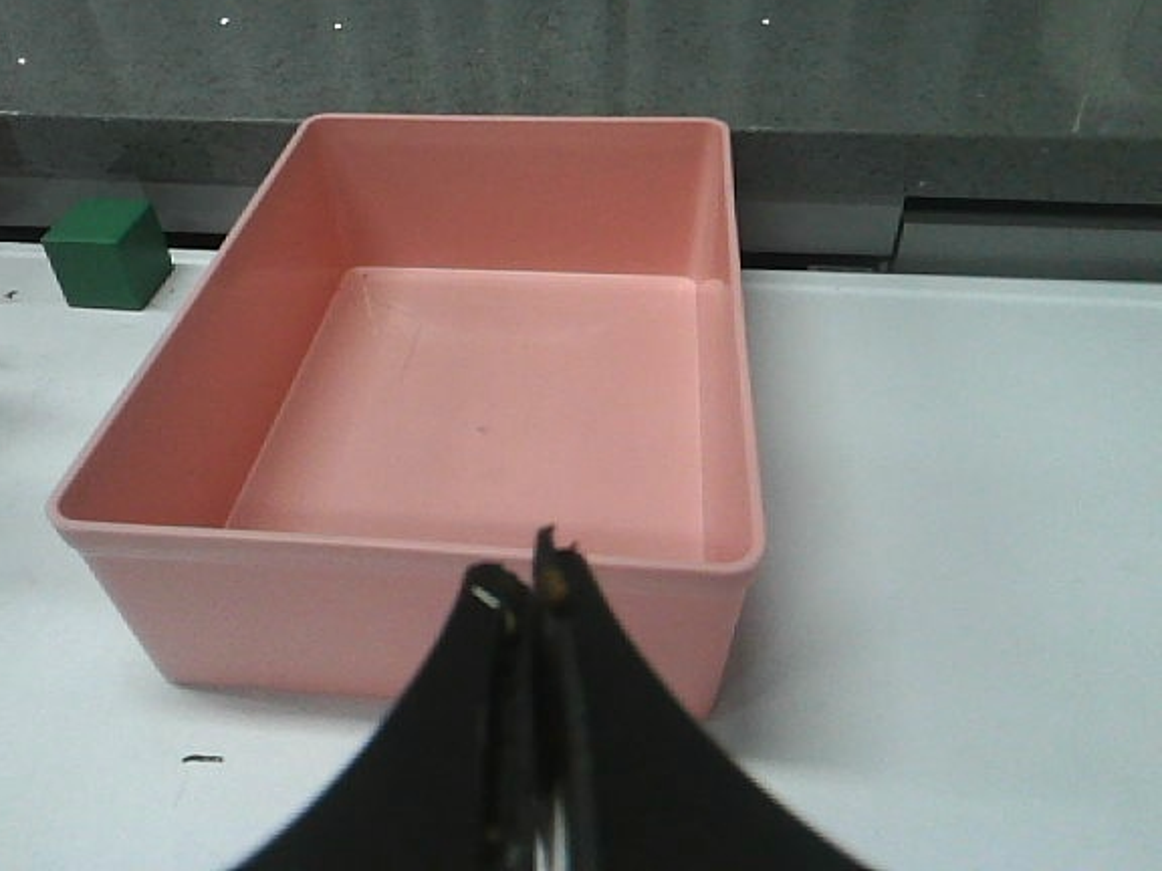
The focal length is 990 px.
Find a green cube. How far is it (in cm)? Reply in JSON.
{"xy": [105, 246], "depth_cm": 58.0}
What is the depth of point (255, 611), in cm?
35.5
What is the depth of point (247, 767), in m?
0.375
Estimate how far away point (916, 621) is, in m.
0.410
